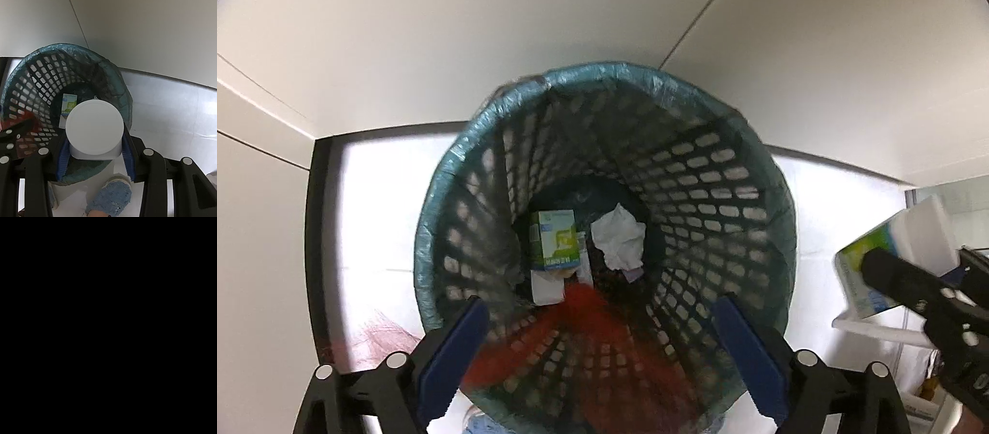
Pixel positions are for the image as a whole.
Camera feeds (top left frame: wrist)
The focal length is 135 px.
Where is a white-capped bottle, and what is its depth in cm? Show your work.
Position in the image: (94, 123)
Endpoints: (65, 129), (123, 129)
Size in the image = 123 - 65 = 58 px
Physical size ~ 4.0 cm
Depth = focal length * physical size / size in the image = 135 * 4.0 / 58 = 9.3 cm
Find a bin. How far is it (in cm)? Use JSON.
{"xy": [32, 90], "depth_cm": 33.5}
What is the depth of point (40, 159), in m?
0.064
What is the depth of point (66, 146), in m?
0.088
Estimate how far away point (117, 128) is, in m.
0.090
